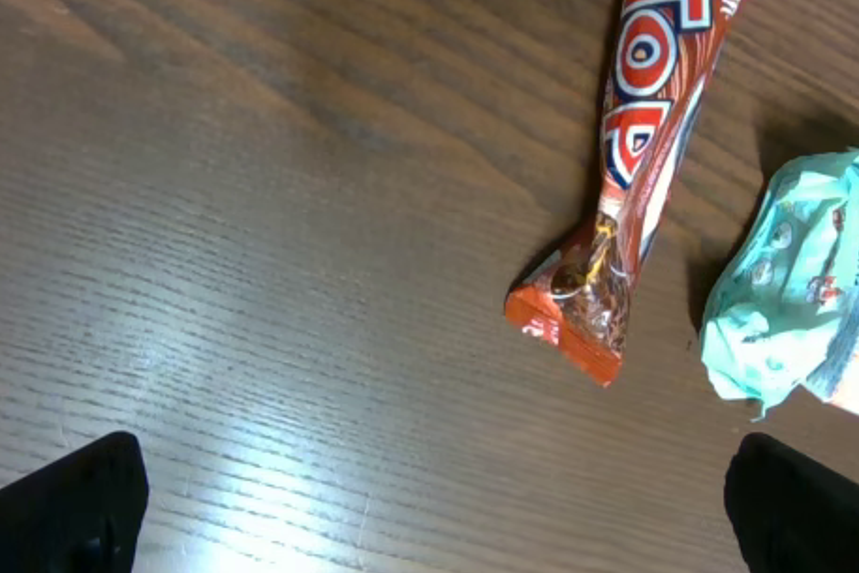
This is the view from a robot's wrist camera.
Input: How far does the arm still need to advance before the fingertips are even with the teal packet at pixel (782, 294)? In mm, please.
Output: 139 mm.
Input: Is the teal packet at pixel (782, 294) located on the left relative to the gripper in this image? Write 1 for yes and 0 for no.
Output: 0
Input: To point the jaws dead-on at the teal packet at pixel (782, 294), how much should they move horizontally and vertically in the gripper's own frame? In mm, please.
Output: Right by 139 mm and down by 49 mm.
